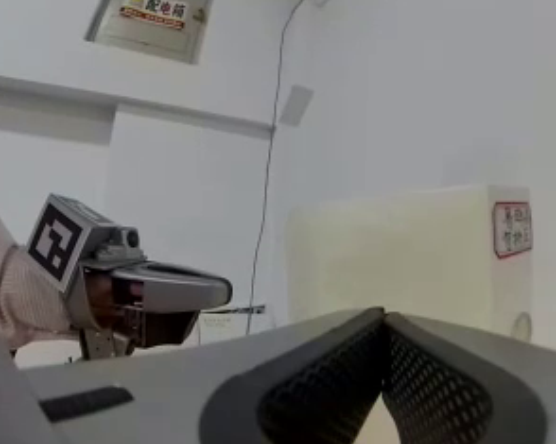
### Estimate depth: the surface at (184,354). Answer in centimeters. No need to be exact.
I'd estimate 9cm.

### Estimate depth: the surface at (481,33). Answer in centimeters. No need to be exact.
I'd estimate 45cm.

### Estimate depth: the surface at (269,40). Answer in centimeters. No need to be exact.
I'd estimate 122cm.

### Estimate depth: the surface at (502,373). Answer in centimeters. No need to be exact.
I'd estimate 6cm.

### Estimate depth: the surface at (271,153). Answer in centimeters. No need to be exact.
I'd estimate 127cm.

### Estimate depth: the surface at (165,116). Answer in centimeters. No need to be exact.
I'd estimate 112cm.

